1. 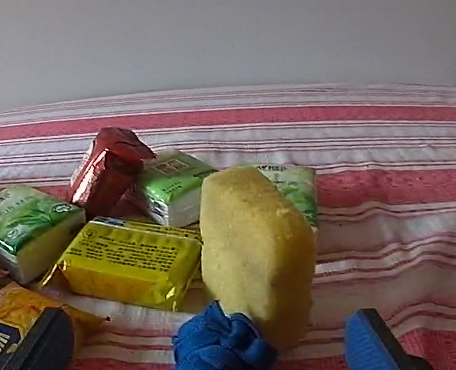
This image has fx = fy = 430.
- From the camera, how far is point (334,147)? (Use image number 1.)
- Around 362 mm.
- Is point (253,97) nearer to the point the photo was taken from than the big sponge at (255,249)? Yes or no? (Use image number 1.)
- No.
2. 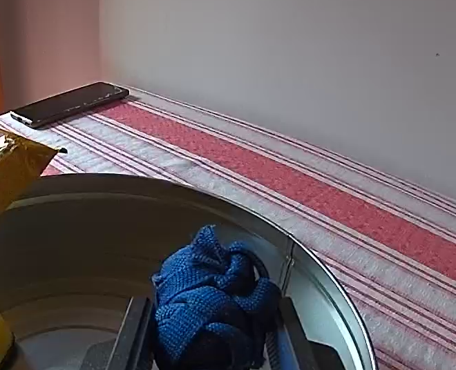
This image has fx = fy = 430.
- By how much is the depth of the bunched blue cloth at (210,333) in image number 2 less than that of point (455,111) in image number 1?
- 351 mm.
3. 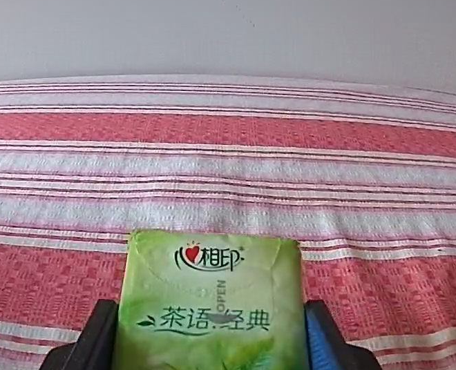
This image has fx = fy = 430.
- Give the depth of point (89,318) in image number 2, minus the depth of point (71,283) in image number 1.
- 31 mm.
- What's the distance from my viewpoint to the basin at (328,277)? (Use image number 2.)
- Around 191 mm.
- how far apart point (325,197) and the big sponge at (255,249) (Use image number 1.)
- Around 150 mm.
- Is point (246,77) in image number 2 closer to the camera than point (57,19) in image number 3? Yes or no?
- No.
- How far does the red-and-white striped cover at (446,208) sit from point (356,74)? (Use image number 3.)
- Around 232 mm.
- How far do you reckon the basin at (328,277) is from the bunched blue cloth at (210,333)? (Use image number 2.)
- Around 106 mm.
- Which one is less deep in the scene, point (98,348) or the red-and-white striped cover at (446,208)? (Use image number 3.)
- Point (98,348).
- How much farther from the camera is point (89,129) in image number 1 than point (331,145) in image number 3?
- 115 mm.
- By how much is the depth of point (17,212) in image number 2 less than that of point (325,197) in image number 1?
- 39 mm.
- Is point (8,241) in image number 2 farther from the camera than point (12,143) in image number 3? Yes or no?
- No.
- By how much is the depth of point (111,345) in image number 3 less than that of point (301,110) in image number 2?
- 392 mm.
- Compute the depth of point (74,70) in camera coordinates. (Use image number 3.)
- Around 431 mm.
